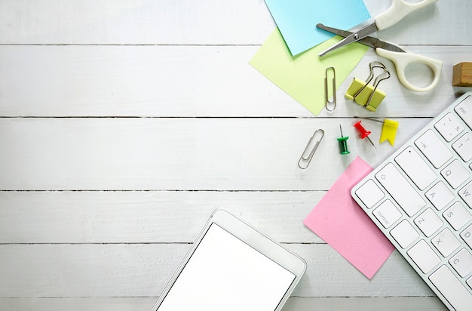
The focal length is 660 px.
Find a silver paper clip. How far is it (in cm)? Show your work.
Pixel: (334, 90)
Opposite edges: (330, 67), (330, 111)
Apparent size = 111 - 67 = 44 px
True size ≈ 3.4 cm
Distance from the camera = focal length * true size / apparent size = 660 * 3.4 / 44 = 51.0 cm
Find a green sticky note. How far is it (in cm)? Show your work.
Pixel: (305, 68)
Opposite edges: (249, 63), (354, 68)
Apparent size = sqrt((354 - 249)^2 + (68 - 63)^2) = 105 px
True size ≈ 8.1 cm
Distance from the camera = focal length * true size / apparent size = 660 * 8.1 / 105 = 50.9 cm
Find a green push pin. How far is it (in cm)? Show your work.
Pixel: (343, 143)
Opposite edges: (340, 124), (344, 154)
Apparent size = sqrt((344 - 340)^2 + (154 - 124)^2) = 30 px
True size ≈ 2.3 cm
Distance from the camera = focal length * true size / apparent size = 660 * 2.3 / 30 = 50.6 cm
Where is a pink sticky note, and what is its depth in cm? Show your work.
Pixel: (350, 223)
Opposite edges: (335, 183), (371, 278)
Apparent size = sqrt((371 - 335)^2 + (278 - 183)^2) = 102 px
True size ≈ 7.9 cm
Distance from the camera = focal length * true size / apparent size = 660 * 7.9 / 102 = 51.1 cm
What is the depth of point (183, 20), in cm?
50.9
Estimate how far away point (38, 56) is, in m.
0.509
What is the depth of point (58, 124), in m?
0.509
